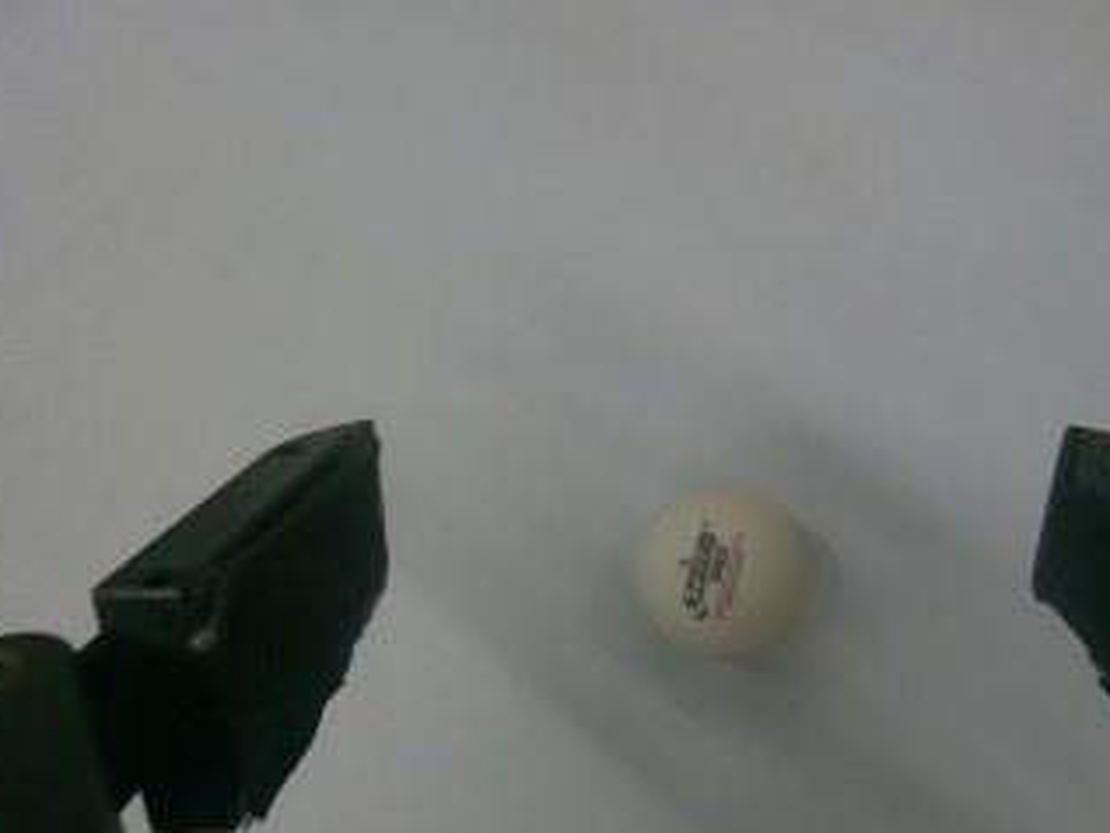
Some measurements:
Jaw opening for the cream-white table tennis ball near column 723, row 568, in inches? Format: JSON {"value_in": 1.5}
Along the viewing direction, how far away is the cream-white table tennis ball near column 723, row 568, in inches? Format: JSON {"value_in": 6.5}
